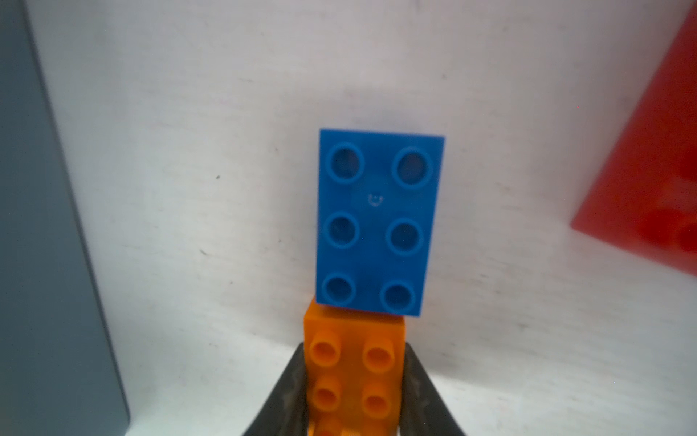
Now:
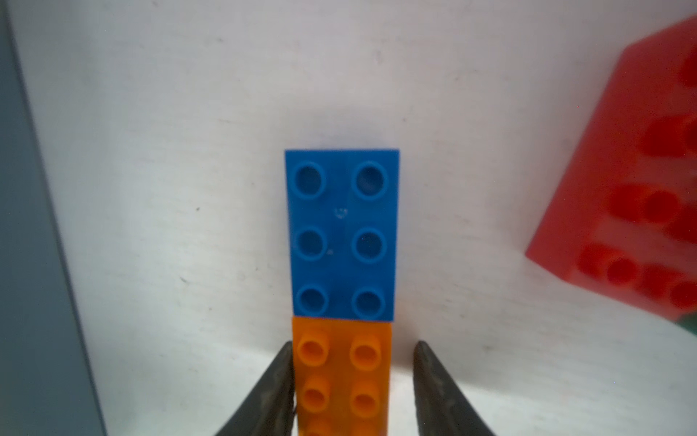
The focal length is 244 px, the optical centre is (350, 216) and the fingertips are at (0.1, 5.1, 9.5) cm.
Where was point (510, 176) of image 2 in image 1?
[559, 139]
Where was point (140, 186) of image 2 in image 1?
[157, 153]
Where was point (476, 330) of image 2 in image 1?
[511, 306]
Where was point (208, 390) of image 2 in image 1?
[229, 365]
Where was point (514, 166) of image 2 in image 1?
[563, 128]
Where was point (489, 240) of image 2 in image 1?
[531, 210]
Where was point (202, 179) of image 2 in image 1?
[222, 145]
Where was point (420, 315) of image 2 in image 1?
[452, 290]
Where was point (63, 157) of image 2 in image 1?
[75, 122]
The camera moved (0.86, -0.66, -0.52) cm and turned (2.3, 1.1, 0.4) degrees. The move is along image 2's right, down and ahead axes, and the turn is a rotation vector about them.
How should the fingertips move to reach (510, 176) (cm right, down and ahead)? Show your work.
Same point in image 1: (559, 139)
Lens distortion: small
With the camera's turn undone = (559, 139) rotated by (-2.3, -1.1, -0.4) degrees = (548, 149)
Parallax in x = 548 − 510 = 38 px
Pixels from centre = 548 − 350 = 198 px
Depth = (focal length × move right − pixels from centre × move ahead) / parallax = (244 × 0.86 − 198 × (-0.52)) / 38 = (209.84 − (-102.96)) / 38 = 312.8 / 38 = 8.2 cm
Right of the camera = (x − centre x) × depth / focal length = (510 − 350) × 8.2 / 244 = 5.4 cm
Down from the camera = (y − centre y) × depth / focal length = (176 − 216) × 8.2 / 244 = -1.3 cm
From the fingertips = (right, down, depth) − fingertips = (5.4, -1.3, 8.2) − (0.1, 5.1, 9.5) = (5.3, -6.4, -1.3) cm
Between the fingers? no
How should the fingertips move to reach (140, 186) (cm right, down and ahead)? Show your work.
Same point in image 1: (157, 153)
Lens distortion: small
With the camera's turn undone = (157, 153) rotated by (-2.3, -1.1, -0.4) degrees = (151, 164)
Parallax in y = 164 − 186 = -22 px
Pixels from centre = 164 − 216 = -52 px
Depth = (focal length × move down − pixels from centre × move ahead) / parallax = (244 × (-0.66) − (-52) × (-0.52)) / (-22) = (-161.04 − 27.04) / (-22) = -188.08 / (-22) = 8.5 cm
Right of the camera = (x − centre x) × depth / focal length = (140 − 350) × 8.5 / 244 = -7.3 cm
Down from the camera = (y − centre y) × depth / focal length = (186 − 216) × 8.5 / 244 = -1.0 cm
From the fingertips = (right, down, depth) − fingertips = (-7.3, -1.0, 8.5) − (0.1, 5.1, 9.5) = (-7.4, -6.1, -1.0) cm
Between the fingers? no
